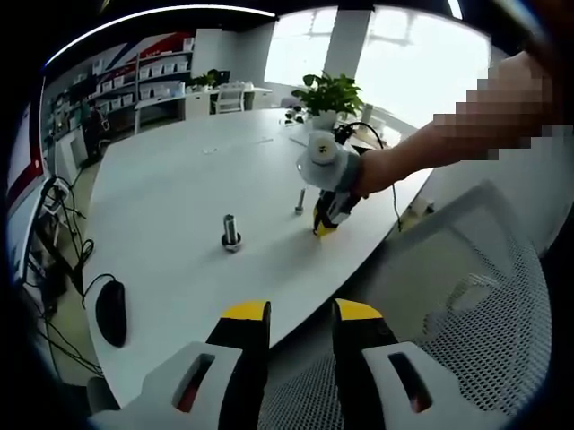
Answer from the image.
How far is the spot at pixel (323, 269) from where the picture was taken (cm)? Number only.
32.6
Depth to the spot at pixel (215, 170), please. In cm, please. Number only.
50.9
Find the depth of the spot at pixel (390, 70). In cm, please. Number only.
190.5
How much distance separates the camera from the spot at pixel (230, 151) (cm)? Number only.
61.5
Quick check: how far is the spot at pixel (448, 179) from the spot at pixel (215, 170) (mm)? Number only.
2457
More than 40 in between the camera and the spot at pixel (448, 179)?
yes
